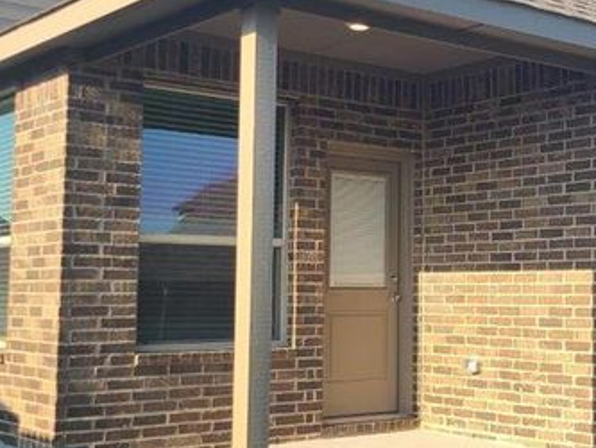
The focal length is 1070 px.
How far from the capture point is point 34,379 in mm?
7559

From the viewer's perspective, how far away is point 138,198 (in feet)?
25.3

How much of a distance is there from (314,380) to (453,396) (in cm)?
120

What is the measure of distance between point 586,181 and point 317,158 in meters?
2.17

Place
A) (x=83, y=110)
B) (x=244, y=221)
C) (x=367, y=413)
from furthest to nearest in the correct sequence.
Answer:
(x=367, y=413)
(x=83, y=110)
(x=244, y=221)

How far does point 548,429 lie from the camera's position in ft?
25.6

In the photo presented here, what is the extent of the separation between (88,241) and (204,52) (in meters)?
1.64

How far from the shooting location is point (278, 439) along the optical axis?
8.17m

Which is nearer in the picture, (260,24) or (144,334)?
(260,24)

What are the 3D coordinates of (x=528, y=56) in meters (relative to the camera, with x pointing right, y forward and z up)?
(1.56, 7.09, 1.14)

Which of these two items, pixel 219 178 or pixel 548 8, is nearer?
pixel 548 8

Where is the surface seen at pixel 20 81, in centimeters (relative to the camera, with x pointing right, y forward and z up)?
(-201, 823, 105)

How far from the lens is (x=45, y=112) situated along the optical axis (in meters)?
7.74

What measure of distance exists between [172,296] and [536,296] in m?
2.69

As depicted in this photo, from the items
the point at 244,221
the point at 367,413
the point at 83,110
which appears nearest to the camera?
the point at 244,221

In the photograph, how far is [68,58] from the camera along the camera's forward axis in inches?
296

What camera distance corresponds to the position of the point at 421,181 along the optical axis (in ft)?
30.1

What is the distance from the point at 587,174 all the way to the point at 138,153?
3.23 metres

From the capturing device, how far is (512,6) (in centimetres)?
648

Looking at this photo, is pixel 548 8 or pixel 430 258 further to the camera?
pixel 430 258

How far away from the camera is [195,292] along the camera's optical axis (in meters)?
7.95

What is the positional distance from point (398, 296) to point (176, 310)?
2.11 metres

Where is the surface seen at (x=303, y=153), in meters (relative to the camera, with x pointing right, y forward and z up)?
(0.05, 8.55, 0.56)
